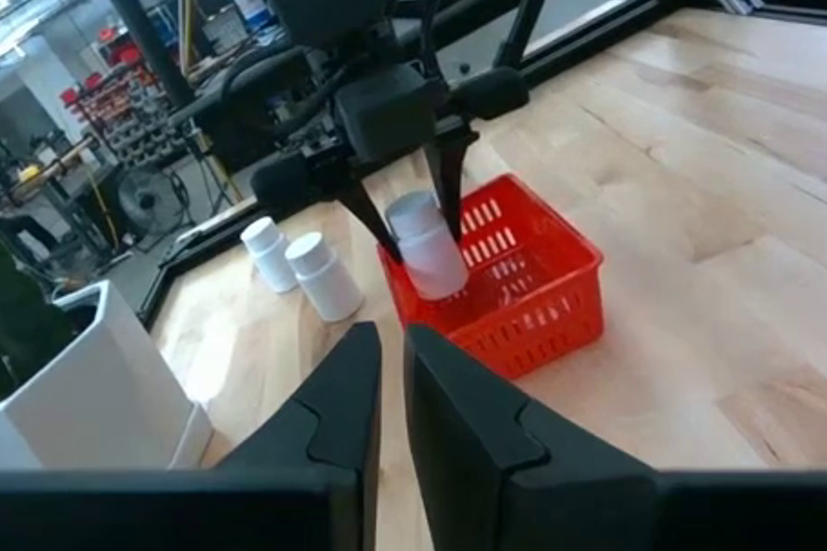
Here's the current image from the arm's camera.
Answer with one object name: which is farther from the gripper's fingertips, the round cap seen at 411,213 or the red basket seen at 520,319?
The round cap

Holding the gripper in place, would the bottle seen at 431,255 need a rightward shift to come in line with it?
No

